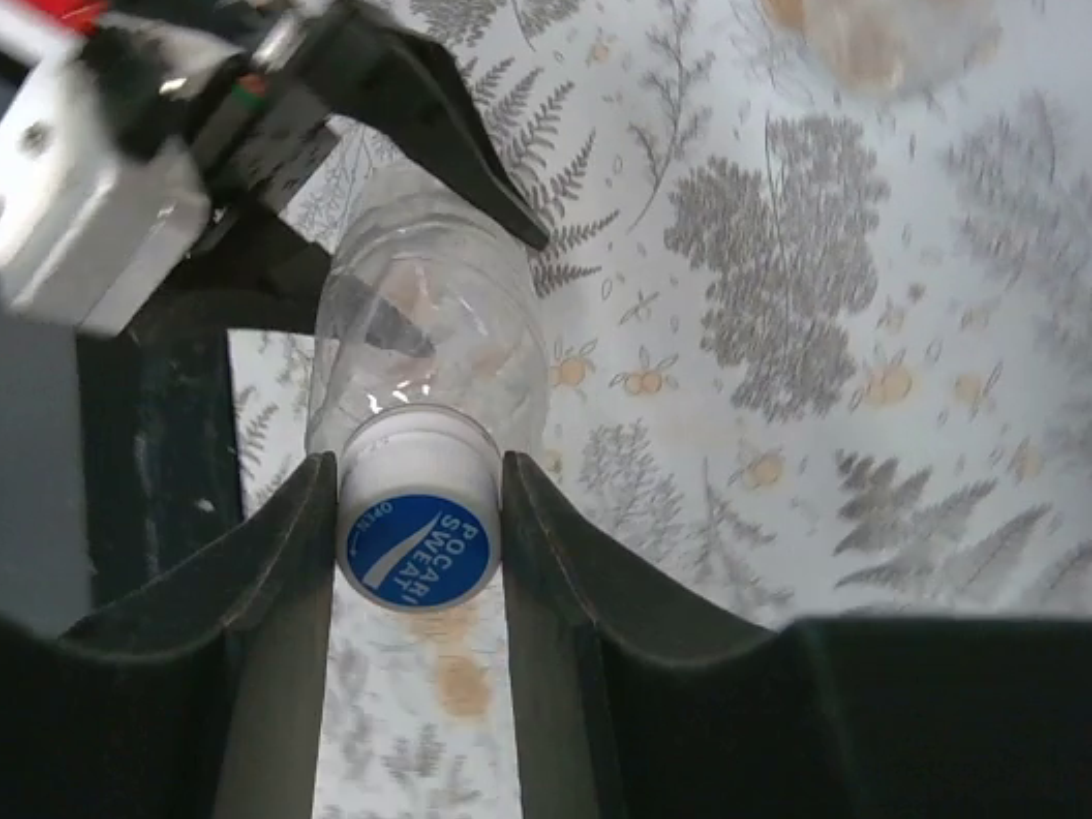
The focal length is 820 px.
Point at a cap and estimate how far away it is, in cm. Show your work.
Position in the image: (418, 470)
Opposite edges: (417, 611), (421, 408)
Size in the image = √((421 - 417)² + (611 - 408)²) = 203 px
Physical size ≈ 3.6 cm
Distance = focal length · physical size / size in the image = 820 · 3.6 / 203 = 14.5 cm
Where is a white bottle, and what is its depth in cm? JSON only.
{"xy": [427, 377], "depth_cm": 17.7}
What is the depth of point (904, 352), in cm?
31.8
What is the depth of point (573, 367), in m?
0.379
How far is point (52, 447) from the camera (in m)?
0.531
